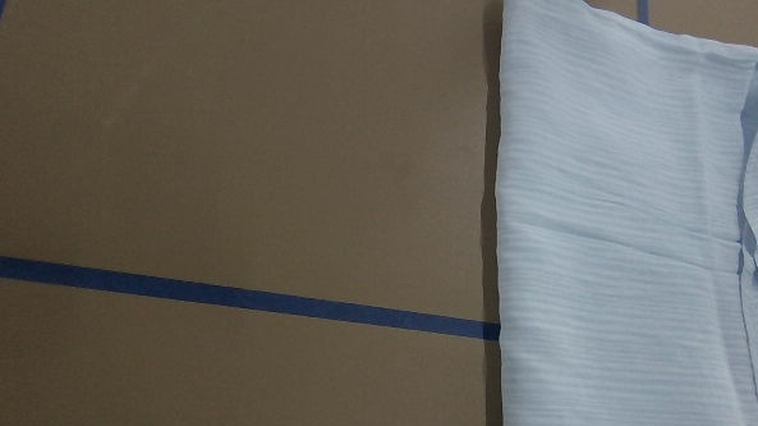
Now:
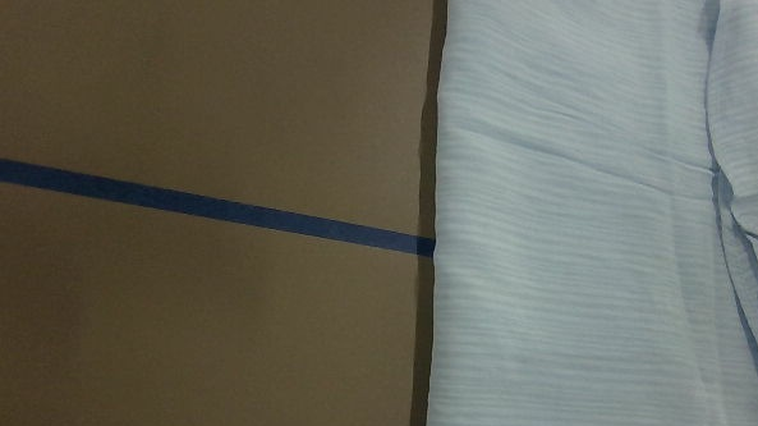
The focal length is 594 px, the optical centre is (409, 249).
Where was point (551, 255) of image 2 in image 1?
[607, 336]
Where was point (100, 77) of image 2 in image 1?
[205, 195]
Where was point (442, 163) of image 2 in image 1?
[504, 255]
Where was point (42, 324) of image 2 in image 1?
[163, 423]
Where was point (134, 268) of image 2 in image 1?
[240, 367]
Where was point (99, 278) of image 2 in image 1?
[210, 378]
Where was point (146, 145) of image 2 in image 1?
[246, 254]
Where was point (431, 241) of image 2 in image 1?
[496, 326]
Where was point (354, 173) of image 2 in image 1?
[427, 268]
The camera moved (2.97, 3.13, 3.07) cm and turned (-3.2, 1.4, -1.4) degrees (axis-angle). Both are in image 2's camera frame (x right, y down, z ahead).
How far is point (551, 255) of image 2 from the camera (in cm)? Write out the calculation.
Same point in image 1: (607, 336)
Lens distortion: small
Without the rotation = (607, 336) rotated by (3.2, -1.4, 1.4) degrees = (588, 306)
Shift in y = 306 - 255 = 51 px
Pixels from centre = 306 - 249 = 57 px
Depth = (focal length · move down - pixels from centre · move ahead) / shift = (594 · 3.13 - 57 · 3.07) / 51 = (1859.22 - 174.99) / 51 = 1684.23 / 51 = 33.0 cm
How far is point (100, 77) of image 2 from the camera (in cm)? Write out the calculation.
Same point in image 1: (205, 195)
Lens distortion: small
Without the rotation = (205, 195) rotated by (3.2, -1.4, 1.4) degrees = (189, 155)
Shift in x = 189 - 100 = 89 px
Pixels from centre = 189 - 409 = -220 px
Depth = (focal length · move right - pixels from centre · move ahead) / shift = (594 · 2.97 - (-220) · 3.07) / 89 = (1764.18 - (-675.4)) / 89 = 2439.58 / 89 = 27.4 cm
